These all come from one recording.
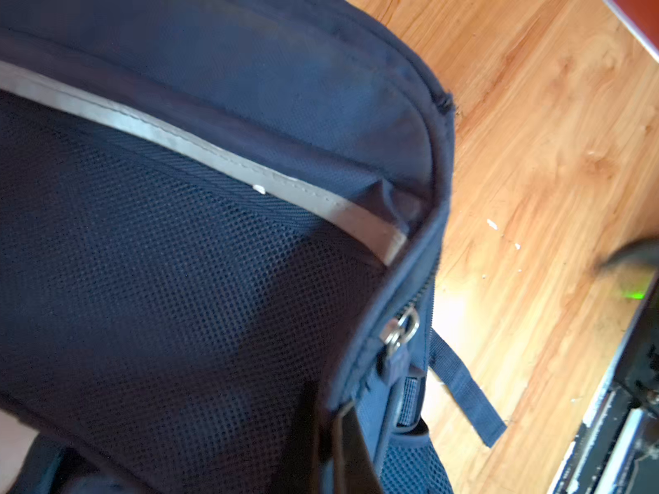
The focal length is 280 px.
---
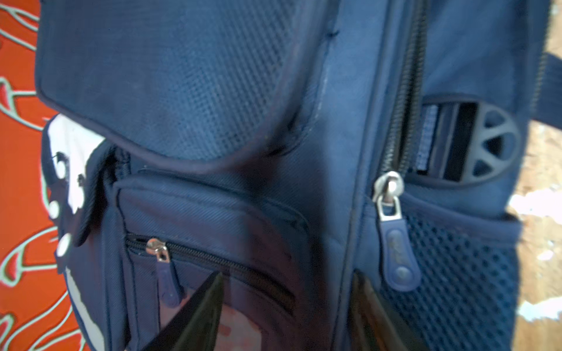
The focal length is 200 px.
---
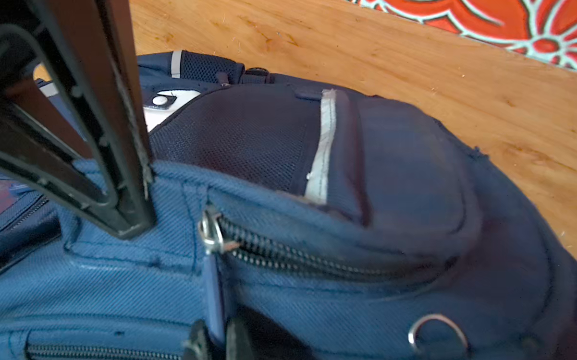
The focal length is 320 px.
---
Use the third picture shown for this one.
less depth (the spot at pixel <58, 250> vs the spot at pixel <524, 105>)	The spot at pixel <58, 250>.
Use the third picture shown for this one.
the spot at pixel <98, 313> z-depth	10.3 cm.
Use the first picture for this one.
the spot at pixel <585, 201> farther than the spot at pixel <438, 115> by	21.3 cm.
